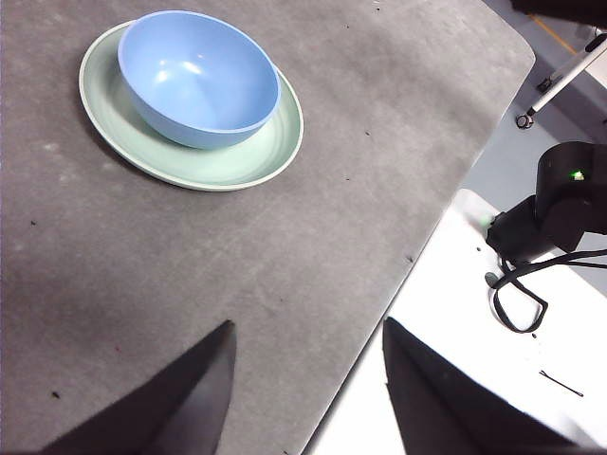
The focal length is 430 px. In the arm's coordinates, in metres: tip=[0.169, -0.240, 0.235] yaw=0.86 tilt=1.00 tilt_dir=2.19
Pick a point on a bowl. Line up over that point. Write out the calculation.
Bowl: at (197, 78)
Spot straight below the gripper: (201, 442)
Error right in the picture ≈ -0.052 m
Error up in the picture ≈ 0.314 m
Picture right, in the arm's axes = (cos(yaw), sin(yaw)) = (cos(0.86), sin(0.86)) = (0.652, 0.758)
Picture up, in the arm's axes = (-sin(yaw), cos(yaw)) = (-0.758, 0.652)
Move = error right × picture right + error up × picture up = -0.052 × (0.652, 0.758) + 0.314 × (-0.758, 0.652) = (-0.272, 0.165) m
Target = tip + move = (0.169, -0.240) + (-0.272, 0.165) = (-0.103, -0.075) m
Length of the move = √((-0.272)² + 0.165²) = 0.318 m
Lined up before the move (within 0.02 m)? 0.318 ≥ 0.02, so no
